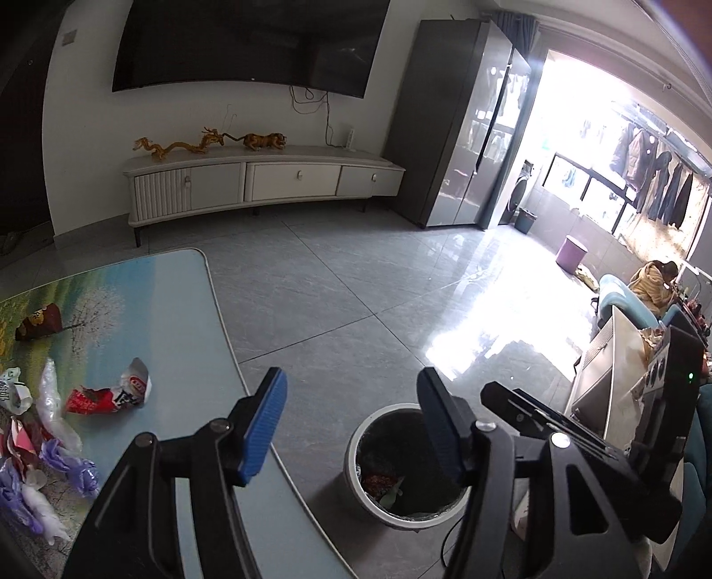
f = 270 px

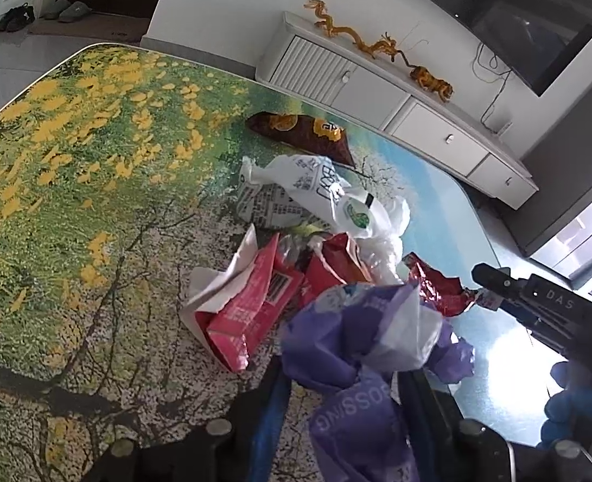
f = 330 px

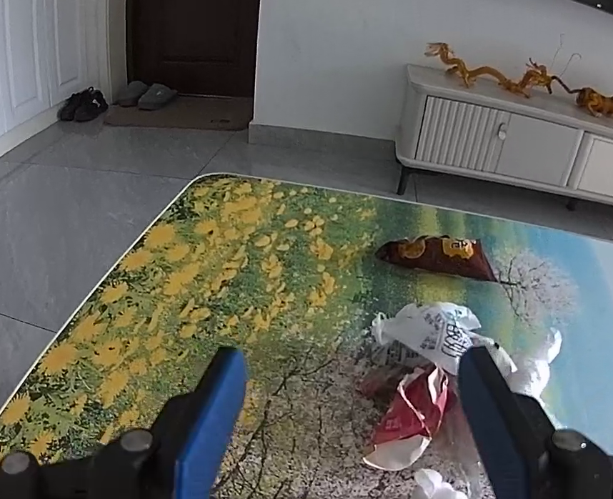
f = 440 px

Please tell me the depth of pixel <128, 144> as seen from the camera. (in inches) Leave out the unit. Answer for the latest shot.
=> 71.8
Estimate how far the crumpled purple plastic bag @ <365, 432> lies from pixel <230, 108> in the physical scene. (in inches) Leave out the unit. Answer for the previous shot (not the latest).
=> 12.7
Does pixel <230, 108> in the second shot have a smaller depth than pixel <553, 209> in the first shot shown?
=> Yes.
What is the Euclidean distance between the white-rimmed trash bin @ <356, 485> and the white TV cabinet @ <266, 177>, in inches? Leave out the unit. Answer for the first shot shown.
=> 57.0
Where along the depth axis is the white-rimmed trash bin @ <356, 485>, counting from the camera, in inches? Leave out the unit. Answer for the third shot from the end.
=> 14.1
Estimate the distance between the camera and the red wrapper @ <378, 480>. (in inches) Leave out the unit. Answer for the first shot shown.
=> 20.4
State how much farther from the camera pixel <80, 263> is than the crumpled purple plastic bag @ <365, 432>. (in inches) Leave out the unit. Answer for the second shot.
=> 2.9
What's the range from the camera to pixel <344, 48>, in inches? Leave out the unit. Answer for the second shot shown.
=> 46.6
